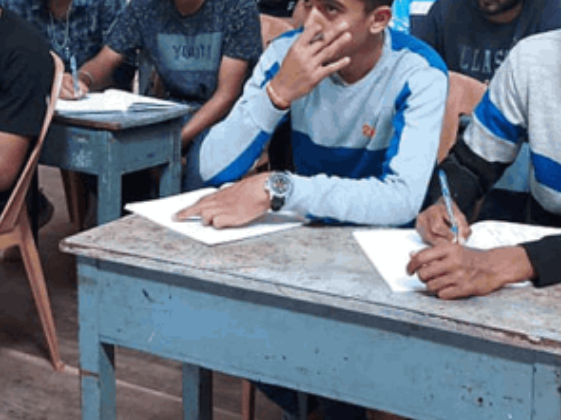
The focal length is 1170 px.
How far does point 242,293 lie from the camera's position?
4.98 ft

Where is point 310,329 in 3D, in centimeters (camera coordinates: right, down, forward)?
(4, 15, 149)

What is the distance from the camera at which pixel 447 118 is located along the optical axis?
7.85 ft

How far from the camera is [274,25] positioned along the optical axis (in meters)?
3.55

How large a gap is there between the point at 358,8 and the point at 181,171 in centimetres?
128

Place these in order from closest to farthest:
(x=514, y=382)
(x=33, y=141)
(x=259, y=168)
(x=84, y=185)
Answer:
(x=514, y=382), (x=33, y=141), (x=259, y=168), (x=84, y=185)

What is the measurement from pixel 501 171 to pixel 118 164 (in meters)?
1.14

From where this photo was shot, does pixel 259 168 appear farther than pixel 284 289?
Yes

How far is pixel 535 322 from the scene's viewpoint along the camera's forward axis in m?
1.35

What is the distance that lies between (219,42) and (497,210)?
1.49 m

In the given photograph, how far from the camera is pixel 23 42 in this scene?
2530mm

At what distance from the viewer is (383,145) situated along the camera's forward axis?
79.3 inches

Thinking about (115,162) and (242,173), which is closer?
(242,173)

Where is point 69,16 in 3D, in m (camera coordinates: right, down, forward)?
(-0.66, -0.61, 3.64)

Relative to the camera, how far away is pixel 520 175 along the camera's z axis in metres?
2.16

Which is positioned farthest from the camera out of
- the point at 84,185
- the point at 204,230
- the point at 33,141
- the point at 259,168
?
the point at 84,185

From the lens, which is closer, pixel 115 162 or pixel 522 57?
pixel 522 57

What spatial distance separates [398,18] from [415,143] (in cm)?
218

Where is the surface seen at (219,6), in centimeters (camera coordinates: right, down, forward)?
(-18, -60, 343)

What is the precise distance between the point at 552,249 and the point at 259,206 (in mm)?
439

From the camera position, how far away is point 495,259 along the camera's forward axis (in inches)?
57.1

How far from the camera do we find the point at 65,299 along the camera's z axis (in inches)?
131

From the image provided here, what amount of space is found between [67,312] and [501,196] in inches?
59.1
